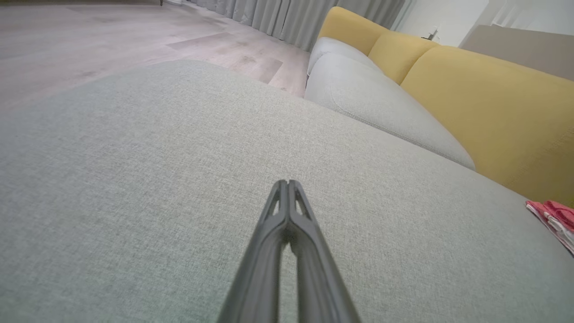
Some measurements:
[request] Depth comparison between the point at (174, 153) and the point at (65, 297): which is farther?
[reply] Looks like the point at (174, 153).
[request] What distance separates the point at (174, 153) from the point at (209, 42) (mm)?
[reply] The distance is about 2015 millimetres.
[request] The point at (209, 42) and the point at (416, 210): which of them is farther from the lens?
[reply] The point at (209, 42) is further.
